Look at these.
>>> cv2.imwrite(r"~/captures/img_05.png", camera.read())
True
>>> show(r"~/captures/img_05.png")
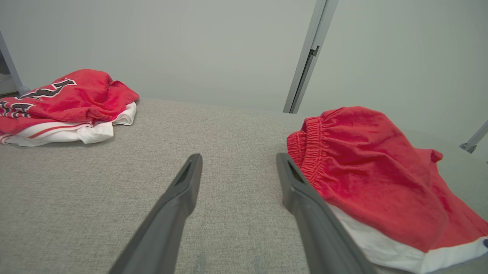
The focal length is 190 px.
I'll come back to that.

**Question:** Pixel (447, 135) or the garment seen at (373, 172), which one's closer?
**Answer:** garment seen at (373, 172)

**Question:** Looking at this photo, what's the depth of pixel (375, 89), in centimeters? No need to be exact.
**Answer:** 74

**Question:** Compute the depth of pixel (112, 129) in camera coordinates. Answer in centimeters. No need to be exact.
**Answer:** 26

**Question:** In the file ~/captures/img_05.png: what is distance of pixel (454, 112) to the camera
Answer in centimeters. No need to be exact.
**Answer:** 81

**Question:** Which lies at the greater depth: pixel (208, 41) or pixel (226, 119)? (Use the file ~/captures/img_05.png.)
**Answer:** pixel (208, 41)

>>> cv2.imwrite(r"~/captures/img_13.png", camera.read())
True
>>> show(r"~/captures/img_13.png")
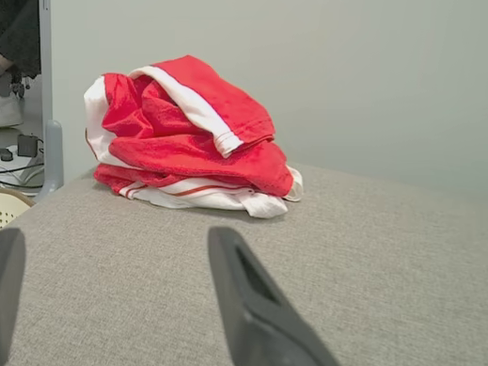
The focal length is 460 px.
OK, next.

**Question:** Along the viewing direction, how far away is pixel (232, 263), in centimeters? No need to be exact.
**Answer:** 10

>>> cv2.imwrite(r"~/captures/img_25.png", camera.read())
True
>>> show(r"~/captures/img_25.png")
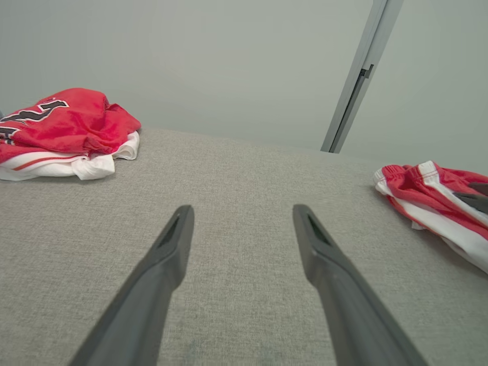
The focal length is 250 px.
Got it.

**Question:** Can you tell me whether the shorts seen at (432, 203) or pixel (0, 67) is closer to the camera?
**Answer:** shorts seen at (432, 203)

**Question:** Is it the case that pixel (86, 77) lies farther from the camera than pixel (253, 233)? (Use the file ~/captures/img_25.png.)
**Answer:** yep

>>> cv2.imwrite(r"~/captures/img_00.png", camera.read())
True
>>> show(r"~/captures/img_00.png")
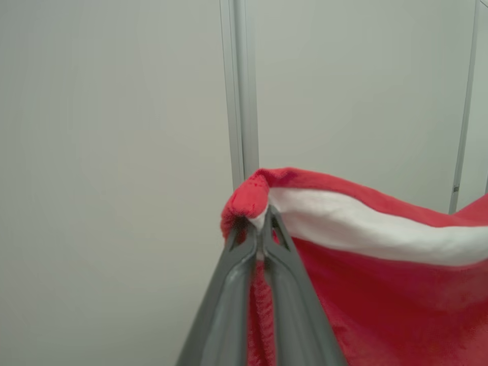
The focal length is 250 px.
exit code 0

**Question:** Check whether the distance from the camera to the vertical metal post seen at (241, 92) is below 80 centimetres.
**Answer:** yep

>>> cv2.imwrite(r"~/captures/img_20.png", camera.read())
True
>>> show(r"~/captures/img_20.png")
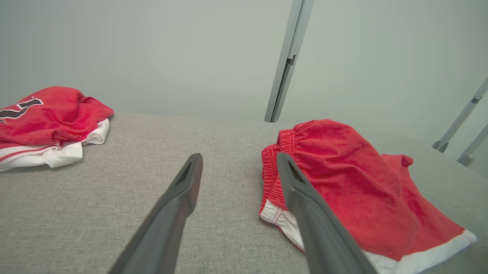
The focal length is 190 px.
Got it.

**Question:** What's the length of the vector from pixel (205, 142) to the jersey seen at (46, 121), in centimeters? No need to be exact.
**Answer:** 22

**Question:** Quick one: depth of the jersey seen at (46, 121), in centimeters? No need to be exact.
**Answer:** 25

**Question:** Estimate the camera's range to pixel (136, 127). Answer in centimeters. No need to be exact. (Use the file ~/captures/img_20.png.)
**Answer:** 34

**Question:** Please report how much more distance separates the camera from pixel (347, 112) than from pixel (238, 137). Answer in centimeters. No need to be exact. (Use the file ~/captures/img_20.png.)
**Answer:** 46

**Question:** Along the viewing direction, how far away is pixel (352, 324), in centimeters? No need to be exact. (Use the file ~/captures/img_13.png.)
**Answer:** 31

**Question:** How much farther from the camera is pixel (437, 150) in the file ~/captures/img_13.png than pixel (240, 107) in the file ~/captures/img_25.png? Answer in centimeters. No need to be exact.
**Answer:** 13

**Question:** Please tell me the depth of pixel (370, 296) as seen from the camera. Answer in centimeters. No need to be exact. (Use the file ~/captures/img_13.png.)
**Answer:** 34

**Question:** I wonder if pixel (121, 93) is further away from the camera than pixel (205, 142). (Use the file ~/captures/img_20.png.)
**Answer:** yep

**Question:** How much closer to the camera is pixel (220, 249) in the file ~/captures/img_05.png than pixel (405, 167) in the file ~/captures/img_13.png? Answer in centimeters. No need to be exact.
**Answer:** 67

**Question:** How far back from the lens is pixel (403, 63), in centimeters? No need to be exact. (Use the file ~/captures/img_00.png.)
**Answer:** 68

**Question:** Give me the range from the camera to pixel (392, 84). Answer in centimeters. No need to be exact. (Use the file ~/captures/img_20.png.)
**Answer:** 77

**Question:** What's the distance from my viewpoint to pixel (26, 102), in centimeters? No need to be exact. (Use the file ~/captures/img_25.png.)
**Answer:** 67

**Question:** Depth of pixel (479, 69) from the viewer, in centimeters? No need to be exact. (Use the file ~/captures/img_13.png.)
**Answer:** 76

